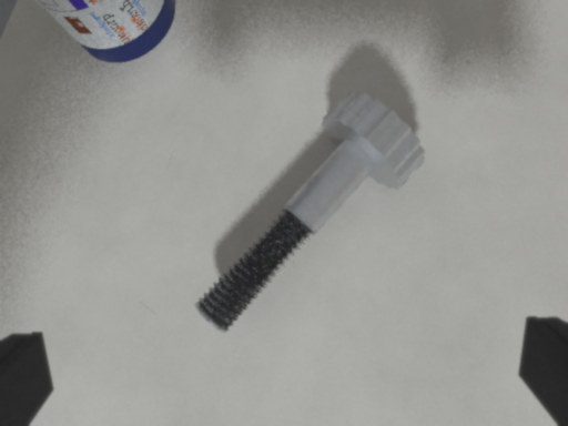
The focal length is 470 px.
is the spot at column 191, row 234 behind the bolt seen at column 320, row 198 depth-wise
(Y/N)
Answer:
Y.
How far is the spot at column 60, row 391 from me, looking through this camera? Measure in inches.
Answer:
It's about 9.5 in away.
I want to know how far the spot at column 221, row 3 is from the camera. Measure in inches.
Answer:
It's roughly 11.2 in from the lens.
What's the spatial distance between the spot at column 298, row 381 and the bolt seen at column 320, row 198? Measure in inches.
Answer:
Straight line: 3.4 in.
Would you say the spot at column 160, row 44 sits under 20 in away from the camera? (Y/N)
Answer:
Y.
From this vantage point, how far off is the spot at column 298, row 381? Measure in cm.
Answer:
I'd say 22.2 cm.
